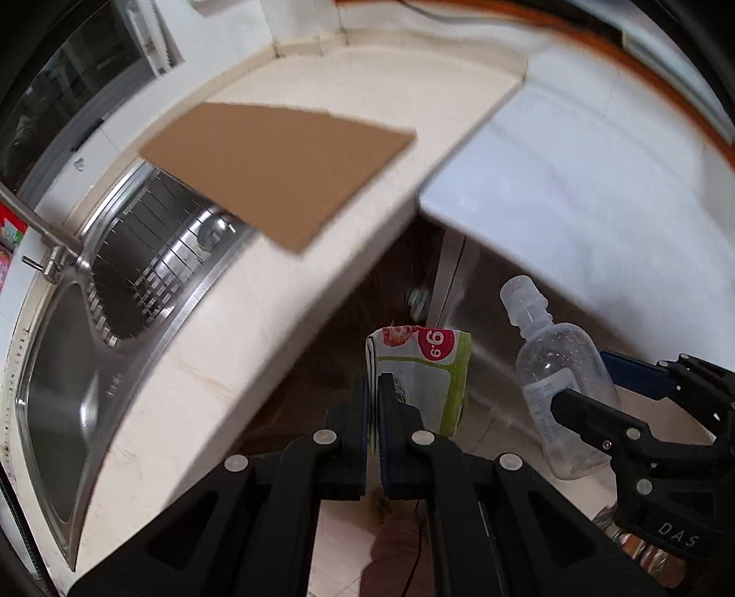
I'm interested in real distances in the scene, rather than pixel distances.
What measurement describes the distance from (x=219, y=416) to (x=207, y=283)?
104 millimetres

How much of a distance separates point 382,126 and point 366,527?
0.979 m

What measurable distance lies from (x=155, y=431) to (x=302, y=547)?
19.8cm

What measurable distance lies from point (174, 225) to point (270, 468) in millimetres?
485

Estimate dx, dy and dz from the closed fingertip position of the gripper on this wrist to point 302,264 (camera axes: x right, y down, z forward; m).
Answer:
(-0.045, -0.068, 0.065)

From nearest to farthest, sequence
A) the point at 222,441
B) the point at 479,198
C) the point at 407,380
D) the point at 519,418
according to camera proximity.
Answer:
the point at 407,380 → the point at 222,441 → the point at 479,198 → the point at 519,418

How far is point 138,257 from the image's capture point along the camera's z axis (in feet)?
1.176

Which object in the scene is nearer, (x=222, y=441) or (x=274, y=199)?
(x=222, y=441)

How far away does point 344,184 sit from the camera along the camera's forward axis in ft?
0.698

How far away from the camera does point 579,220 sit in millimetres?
188

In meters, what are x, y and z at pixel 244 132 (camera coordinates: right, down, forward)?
(-0.155, -0.226, 0.281)

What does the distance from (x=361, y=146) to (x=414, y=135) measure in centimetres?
5.3

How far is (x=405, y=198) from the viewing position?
0.689 feet

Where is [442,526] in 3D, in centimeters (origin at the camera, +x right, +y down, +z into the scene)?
(1.6, 4.5, 4.5)

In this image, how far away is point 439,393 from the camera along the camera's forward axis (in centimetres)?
12.5

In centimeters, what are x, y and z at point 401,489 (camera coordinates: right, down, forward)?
(0.9, 4.6, 6.3)

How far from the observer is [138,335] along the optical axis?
213mm

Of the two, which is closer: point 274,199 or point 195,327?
point 195,327

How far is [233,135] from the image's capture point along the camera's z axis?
283 mm

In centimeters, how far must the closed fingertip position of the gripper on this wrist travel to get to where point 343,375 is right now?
31.6

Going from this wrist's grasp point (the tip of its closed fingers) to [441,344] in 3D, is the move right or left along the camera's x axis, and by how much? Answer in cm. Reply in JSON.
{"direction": "right", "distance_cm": 3.5}

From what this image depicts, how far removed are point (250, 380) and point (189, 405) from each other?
5.6 cm

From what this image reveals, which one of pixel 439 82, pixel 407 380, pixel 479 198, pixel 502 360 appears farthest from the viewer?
pixel 502 360

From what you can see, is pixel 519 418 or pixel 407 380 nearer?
pixel 407 380

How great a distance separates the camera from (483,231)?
194 mm

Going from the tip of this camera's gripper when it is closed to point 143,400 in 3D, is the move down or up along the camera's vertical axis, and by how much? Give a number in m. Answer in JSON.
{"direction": "down", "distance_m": 0.039}

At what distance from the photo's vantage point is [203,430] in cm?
15.9
